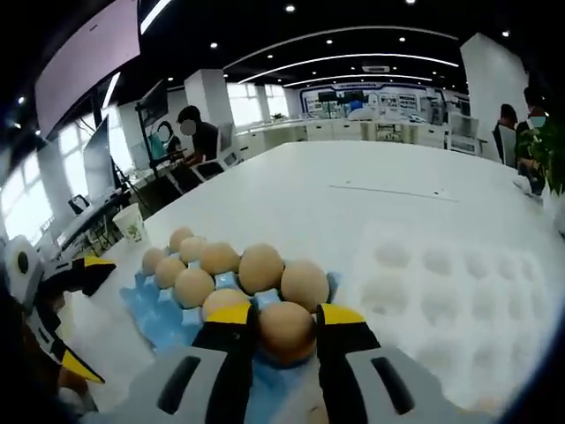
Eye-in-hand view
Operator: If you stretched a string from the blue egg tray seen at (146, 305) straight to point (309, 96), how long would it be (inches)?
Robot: 269.9 in
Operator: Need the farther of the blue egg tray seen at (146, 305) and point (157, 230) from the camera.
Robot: Point (157, 230)
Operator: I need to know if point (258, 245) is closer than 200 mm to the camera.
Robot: Yep
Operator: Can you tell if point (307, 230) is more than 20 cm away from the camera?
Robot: Yep
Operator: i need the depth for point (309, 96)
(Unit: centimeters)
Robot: 538.5 cm
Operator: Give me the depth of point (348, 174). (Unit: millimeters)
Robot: 446 mm
